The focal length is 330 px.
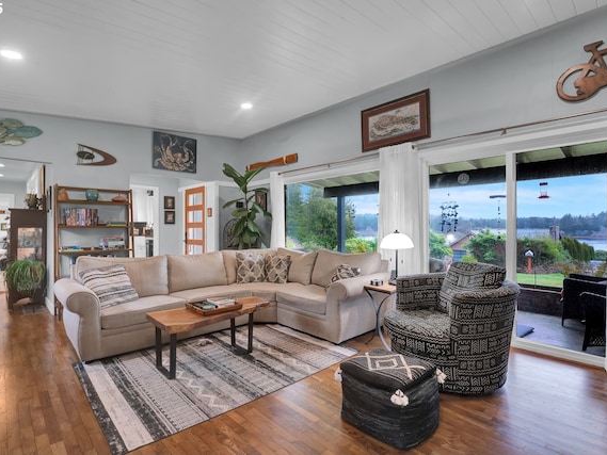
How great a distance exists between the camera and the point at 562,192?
310cm

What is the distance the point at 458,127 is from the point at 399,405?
2.93 m

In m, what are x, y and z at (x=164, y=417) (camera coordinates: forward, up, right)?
(2.06, -1.21, -0.89)

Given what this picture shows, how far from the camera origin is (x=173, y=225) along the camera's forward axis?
752 cm

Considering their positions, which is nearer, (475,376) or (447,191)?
(475,376)

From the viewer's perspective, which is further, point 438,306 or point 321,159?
point 321,159

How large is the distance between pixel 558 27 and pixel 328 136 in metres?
2.75

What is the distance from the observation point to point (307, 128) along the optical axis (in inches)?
204

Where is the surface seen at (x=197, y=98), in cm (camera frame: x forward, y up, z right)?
(417, 167, -137)

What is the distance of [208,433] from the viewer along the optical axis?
6.30ft

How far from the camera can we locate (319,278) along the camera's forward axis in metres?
4.15

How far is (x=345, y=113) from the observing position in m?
4.65

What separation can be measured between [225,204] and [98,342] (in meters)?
3.44

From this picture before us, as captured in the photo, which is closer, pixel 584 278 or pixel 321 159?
pixel 584 278

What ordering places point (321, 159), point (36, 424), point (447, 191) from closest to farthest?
point (36, 424), point (447, 191), point (321, 159)

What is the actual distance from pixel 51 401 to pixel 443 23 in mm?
4120

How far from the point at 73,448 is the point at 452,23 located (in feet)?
13.0

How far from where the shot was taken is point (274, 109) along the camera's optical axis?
465 centimetres

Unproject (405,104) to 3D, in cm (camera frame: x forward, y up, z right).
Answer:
(395, 147, 122)

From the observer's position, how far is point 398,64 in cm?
338

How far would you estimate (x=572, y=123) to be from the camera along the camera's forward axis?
2.86m

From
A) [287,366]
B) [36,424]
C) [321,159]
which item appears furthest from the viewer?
[321,159]

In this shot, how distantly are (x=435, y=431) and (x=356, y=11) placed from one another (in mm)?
2944
